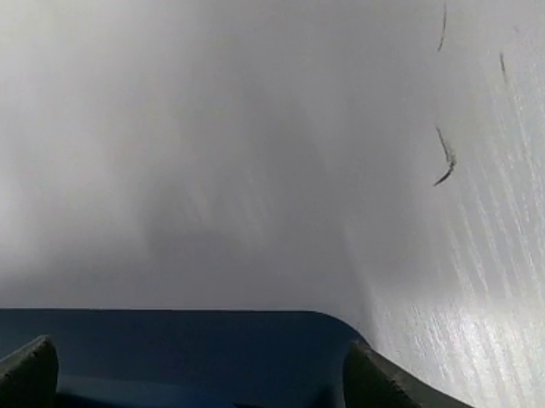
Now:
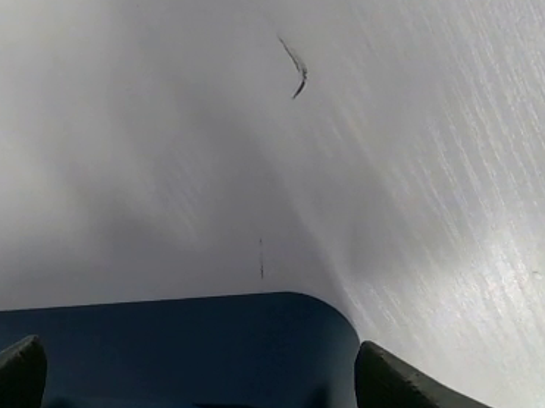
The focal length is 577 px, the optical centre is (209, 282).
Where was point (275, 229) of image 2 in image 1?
[380, 302]
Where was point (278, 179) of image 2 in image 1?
[397, 257]
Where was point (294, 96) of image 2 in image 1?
[436, 183]
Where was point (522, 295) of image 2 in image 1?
out of view
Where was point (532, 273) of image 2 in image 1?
out of view
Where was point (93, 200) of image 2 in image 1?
[202, 236]
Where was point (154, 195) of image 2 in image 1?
[266, 245]
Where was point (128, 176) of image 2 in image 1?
[245, 221]
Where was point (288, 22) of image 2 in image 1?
[450, 115]
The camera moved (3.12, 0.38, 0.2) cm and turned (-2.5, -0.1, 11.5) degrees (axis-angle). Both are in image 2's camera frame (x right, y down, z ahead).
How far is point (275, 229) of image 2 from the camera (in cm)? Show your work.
Same point in image 1: (380, 302)
Lens distortion: small
With the camera's turn undone = (380, 302) rotated by (2.5, 0.1, -11.5) degrees = (379, 242)
Disparity in x = 379 - 275 = 104 px
Pixels from centre = 379 - 209 = 170 px
Depth = (focal length * move right - pixels from centre * move ahead) / disparity = (577 * 3.12 - 170 * 0.2) / 104 = (1800.24 - 34) / 104 = 1766.24 / 104 = 17.0 cm
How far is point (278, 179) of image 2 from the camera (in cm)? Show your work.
Same point in image 1: (397, 257)
Lens distortion: small
With the camera's turn undone = (397, 257) rotated by (2.5, 0.1, -11.5) degrees = (388, 195)
Disparity in x = 388 - 278 = 110 px
Pixels from centre = 388 - 209 = 179 px
Depth = (focal length * move right - pixels from centre * move ahead) / disparity = (577 * 3.12 - 179 * 0.2) / 110 = (1800.24 - 35.8) / 110 = 1764.44 / 110 = 16.0 cm
